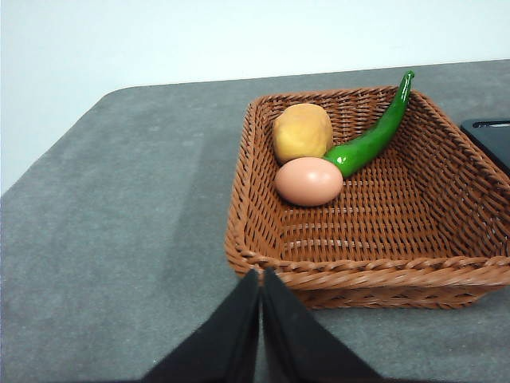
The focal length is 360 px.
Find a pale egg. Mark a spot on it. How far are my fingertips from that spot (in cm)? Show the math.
Where the fingertips would meet: at (263, 278), depth ≈ 12.3 cm
Pale egg: at (310, 180), depth ≈ 30.5 cm
Ahead = object depth − fingertip depth = 30.5 − 12.3 = 18.2 cm
Right of the fingertips ≈ 4.1 cm
Down from the fingertips ≈ -3.9 cm
Straight-line distance = √(ahead² + right² + down²) = √(18.2² + 4.1² + (-3.9)²) = 19.1 cm
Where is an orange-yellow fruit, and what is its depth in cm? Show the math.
Pixel: (303, 132)
Edges: (272, 136), (331, 127)
Apparent span = √((331 − 272)² + (136 − 127)²) = 60 px
Real span ≈ 6.3 cm
Distance = focal length × real span ÷ apparent span = 360 × 6.3 ÷ 60 = 37.8 cm
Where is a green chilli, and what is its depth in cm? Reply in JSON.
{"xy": [374, 136], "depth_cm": 37.2}
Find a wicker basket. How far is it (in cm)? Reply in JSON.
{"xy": [263, 240], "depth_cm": 26.1}
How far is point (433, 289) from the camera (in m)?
0.219
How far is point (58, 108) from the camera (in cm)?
71.1
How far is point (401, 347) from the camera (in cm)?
22.1
